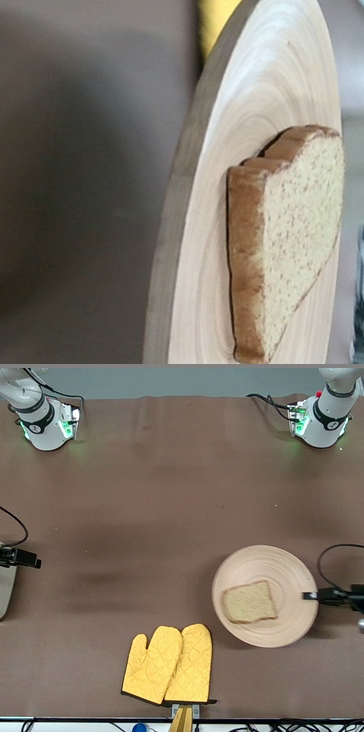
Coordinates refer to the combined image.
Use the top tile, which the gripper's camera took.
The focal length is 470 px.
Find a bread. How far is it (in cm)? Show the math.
Pixel: (287, 243)
Endpoints: (285, 129), (285, 327)
Size in the image = 327 - 129 = 198 px
Physical size ≈ 11.4 cm
Depth = focal length · physical size / size in the image = 470 · 11.4 / 198 = 27.1 cm
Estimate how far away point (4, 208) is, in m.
0.222
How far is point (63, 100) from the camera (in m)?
0.252
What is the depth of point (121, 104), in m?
0.300
